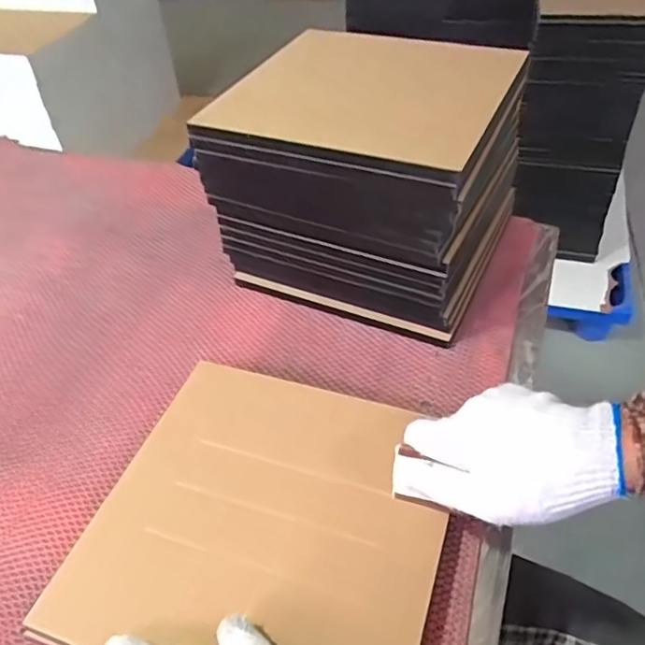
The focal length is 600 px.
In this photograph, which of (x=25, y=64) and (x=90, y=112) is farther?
(x=90, y=112)

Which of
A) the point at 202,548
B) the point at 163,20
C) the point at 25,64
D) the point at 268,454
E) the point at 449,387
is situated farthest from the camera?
the point at 163,20

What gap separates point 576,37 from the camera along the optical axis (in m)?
1.071

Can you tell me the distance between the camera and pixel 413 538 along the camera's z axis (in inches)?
16.15

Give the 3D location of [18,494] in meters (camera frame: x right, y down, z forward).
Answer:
(-0.249, 0.141, 0.488)

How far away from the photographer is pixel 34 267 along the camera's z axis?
2.260ft

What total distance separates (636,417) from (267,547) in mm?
254

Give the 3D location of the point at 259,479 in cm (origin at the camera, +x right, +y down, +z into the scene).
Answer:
(-4.8, 12.0, 45.6)

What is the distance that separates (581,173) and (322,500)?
3.637 feet

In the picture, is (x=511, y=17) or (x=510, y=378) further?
(x=511, y=17)

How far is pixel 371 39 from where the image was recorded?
23.45 inches

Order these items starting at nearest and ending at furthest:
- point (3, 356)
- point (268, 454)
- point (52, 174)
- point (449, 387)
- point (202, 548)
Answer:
1. point (202, 548)
2. point (268, 454)
3. point (449, 387)
4. point (3, 356)
5. point (52, 174)

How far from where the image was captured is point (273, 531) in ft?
1.391

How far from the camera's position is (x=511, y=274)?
0.621 metres

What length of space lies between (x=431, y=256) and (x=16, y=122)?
1.537 m

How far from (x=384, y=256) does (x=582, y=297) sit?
113.9cm

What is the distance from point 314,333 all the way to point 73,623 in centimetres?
32.0

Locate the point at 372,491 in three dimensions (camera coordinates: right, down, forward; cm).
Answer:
(3.7, 12.4, 43.9)

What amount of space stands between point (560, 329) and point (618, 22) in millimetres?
687

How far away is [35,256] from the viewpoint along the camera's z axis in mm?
704

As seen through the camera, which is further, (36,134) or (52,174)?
(36,134)

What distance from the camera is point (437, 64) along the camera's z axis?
0.592 meters

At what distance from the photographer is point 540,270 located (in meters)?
0.636
